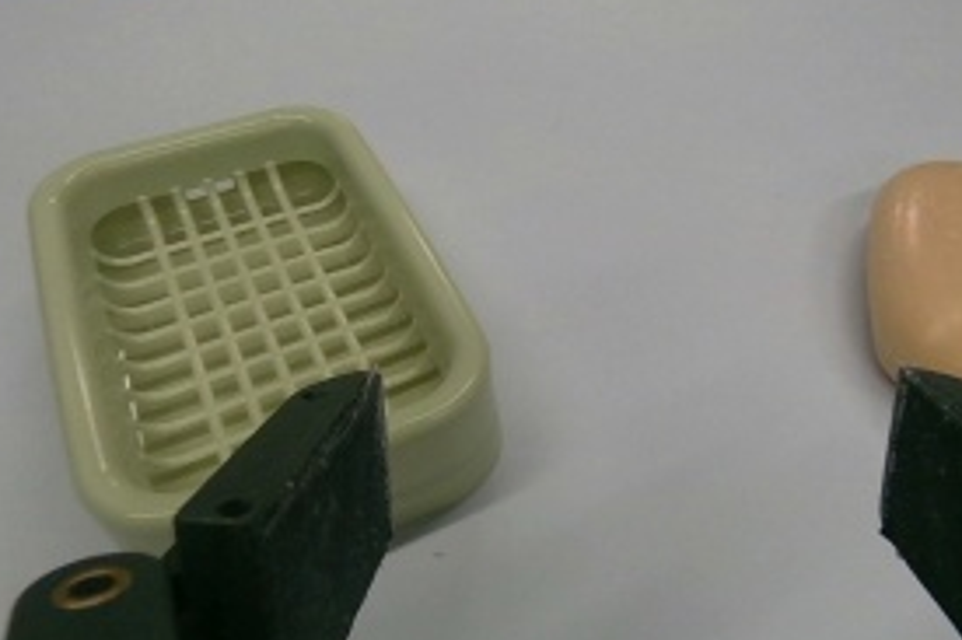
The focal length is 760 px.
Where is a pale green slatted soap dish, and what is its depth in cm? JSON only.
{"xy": [236, 267], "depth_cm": 20.0}
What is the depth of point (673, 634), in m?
0.158
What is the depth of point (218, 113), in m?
0.265
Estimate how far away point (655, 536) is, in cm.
17.1
